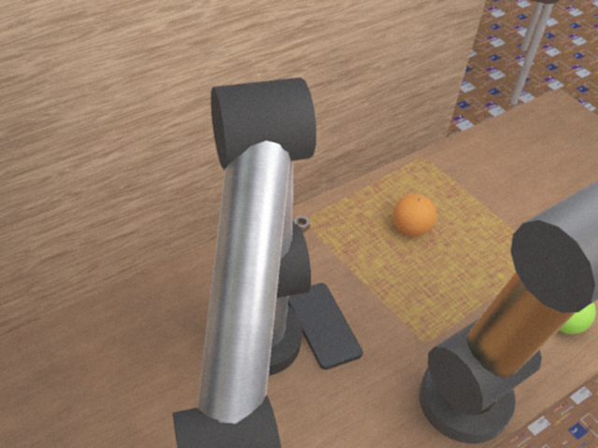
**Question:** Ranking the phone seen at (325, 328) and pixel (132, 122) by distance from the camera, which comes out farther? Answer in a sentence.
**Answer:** Between the phone seen at (325, 328) and pixel (132, 122), the greater distance from the camera belongs to pixel (132, 122).

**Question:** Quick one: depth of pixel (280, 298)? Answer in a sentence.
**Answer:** Along the camera's viewing axis, pixel (280, 298) is 96cm out.

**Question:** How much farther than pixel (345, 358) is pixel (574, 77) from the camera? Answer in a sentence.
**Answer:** The extra depth of pixel (574, 77) over pixel (345, 358) is 186cm.

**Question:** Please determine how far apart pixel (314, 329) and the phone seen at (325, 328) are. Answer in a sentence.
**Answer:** Going straight from pixel (314, 329) to the phone seen at (325, 328) covers 2cm.

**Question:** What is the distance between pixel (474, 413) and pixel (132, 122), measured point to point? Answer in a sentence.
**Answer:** The 3D distance between pixel (474, 413) and pixel (132, 122) comes to 77cm.

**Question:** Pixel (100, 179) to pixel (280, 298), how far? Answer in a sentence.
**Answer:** The Euclidean distance from pixel (100, 179) to pixel (280, 298) measures 55cm.

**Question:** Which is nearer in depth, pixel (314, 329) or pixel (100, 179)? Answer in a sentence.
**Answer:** Of pixel (314, 329) and pixel (100, 179), the lower depth value goes to pixel (314, 329).

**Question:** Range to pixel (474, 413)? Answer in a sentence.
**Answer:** The distance between the camera and pixel (474, 413) comes out to 93cm.

